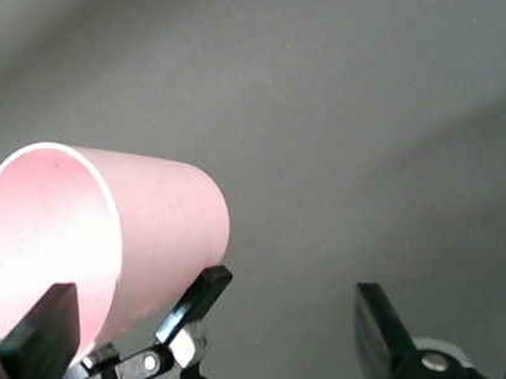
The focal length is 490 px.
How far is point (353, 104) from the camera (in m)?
0.51
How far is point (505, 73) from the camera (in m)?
0.45
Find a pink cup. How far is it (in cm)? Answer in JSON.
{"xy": [123, 225], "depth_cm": 15.7}
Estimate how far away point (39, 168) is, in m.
0.20
